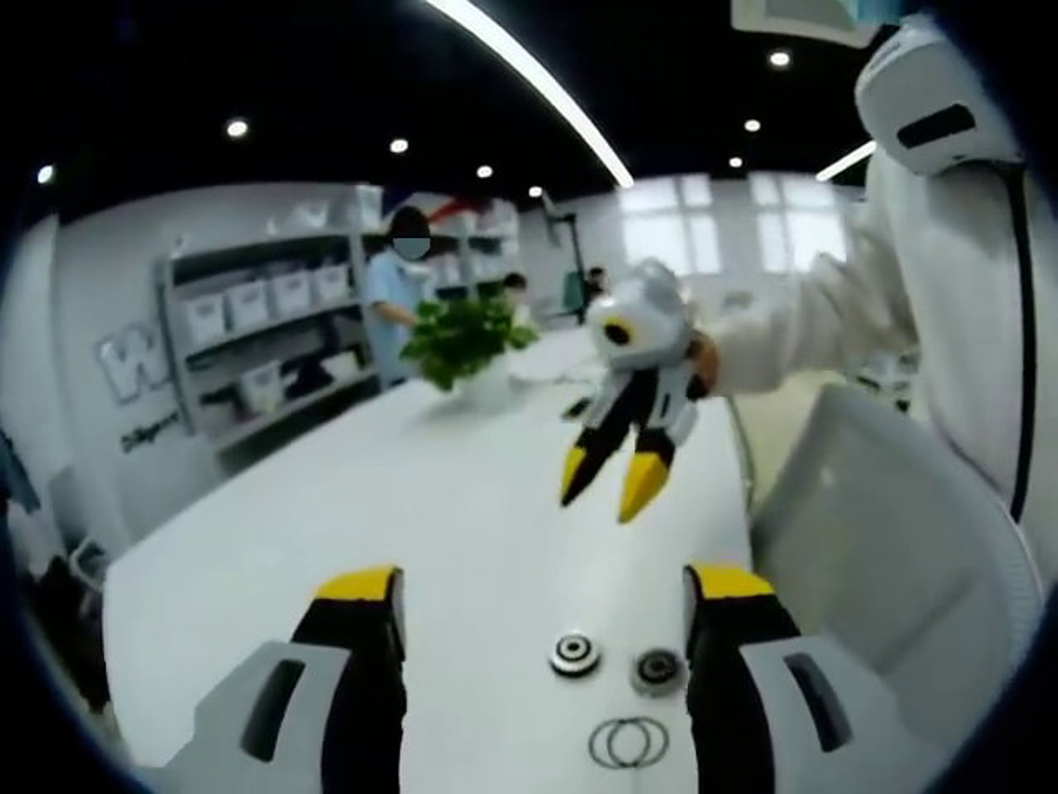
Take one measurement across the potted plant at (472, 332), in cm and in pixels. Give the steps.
Real span ≈ 26.8 cm
Edge pixels: (443, 392), (489, 300)
Span in the image = √((489 − 443)² + (392 − 300)²) = 103 px
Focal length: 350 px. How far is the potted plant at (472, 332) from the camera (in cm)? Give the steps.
Distance = focal length × real span / span in the image = 350 × 26.8 / 103 = 91.1 cm
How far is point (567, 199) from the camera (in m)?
4.78
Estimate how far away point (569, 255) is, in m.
4.77
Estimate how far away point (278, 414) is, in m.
1.74
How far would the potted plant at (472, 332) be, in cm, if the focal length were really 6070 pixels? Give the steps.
Distance = focal length × real span / span in the image = 6070 × 26.8 / 103 = 1579.4 cm
